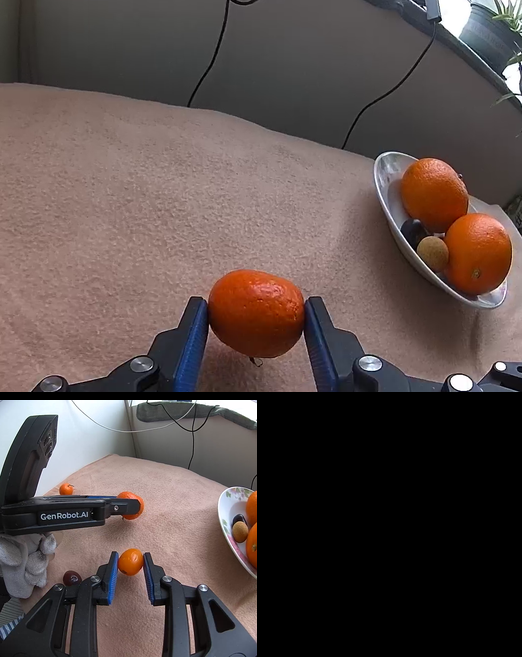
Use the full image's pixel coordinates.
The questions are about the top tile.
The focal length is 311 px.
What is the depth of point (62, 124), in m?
0.186
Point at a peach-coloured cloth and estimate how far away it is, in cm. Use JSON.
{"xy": [85, 171], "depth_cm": 17.0}
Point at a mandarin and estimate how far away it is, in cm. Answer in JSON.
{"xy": [256, 313], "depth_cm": 10.7}
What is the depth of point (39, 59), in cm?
29.4
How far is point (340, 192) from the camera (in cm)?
25.5
